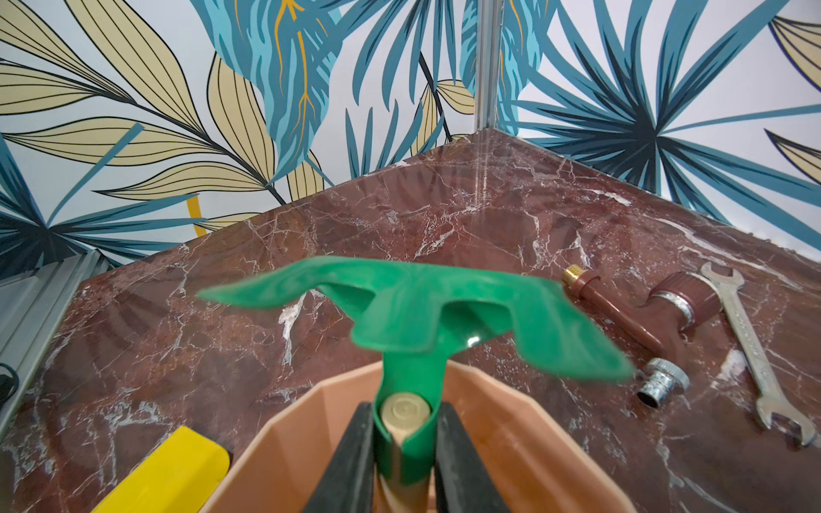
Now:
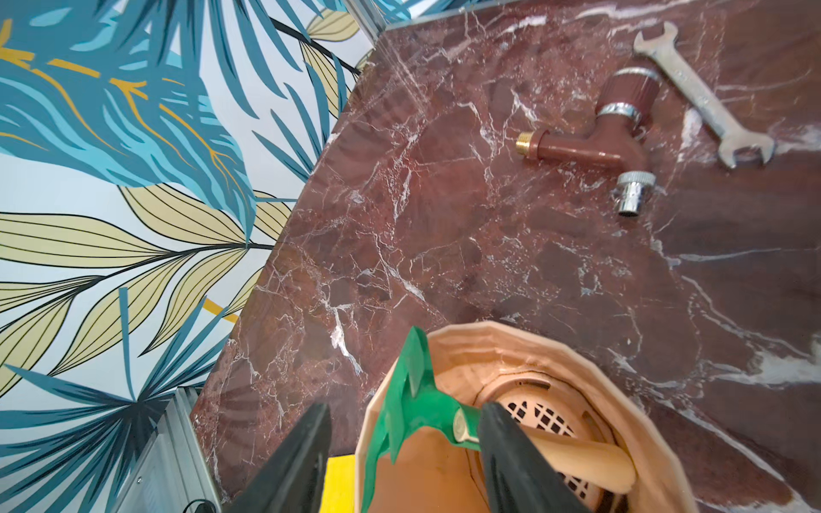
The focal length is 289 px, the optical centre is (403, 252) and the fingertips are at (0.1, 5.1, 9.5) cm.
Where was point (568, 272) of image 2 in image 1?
[560, 415]
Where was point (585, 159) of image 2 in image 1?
[624, 324]
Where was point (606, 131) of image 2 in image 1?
[658, 313]
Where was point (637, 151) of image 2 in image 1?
[679, 348]
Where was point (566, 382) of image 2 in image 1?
out of view
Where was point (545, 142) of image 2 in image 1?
[593, 285]
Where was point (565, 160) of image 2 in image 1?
[603, 313]
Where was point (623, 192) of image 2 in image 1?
[651, 376]
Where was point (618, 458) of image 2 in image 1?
out of view
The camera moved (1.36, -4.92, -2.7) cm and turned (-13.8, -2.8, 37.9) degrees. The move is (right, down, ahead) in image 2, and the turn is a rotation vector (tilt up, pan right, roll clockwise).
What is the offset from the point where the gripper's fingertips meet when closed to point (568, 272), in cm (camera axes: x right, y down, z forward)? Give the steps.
Same point in image 1: (560, 415)
Lens distortion: small, but non-square pixels can throw off triangulation
Depth ≈ 23.6 cm
Right of the camera ≈ 13.6 cm
Down from the camera ≈ 1.5 cm
Offset = (right, down, depth) − fingertips = (13.6, 1.5, 23.6) − (0.1, 5.1, 9.5) = (13.5, -3.6, 14.1) cm
Between the fingers? no
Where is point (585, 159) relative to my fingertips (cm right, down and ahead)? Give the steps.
Same point in image 1: (624, 324)
Lens distortion: small, but non-square pixels can throw off triangulation
Depth ≈ 24.3 cm
Right of the camera ≈ 15.4 cm
Down from the camera ≈ -7.3 cm
Offset = (right, down, depth) − fingertips = (15.4, -7.3, 24.3) − (0.1, 5.1, 9.5) = (15.3, -12.4, 14.8) cm
Between the fingers? no
